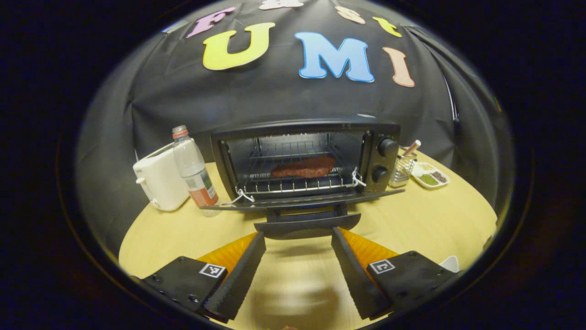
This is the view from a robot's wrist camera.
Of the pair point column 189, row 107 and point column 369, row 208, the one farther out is point column 189, row 107.
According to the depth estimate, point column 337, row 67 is 45.8 cm from the camera.
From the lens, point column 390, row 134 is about 18.5 cm away.
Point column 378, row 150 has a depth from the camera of 19.8 cm.
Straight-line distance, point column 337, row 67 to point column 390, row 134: 50.9 cm.
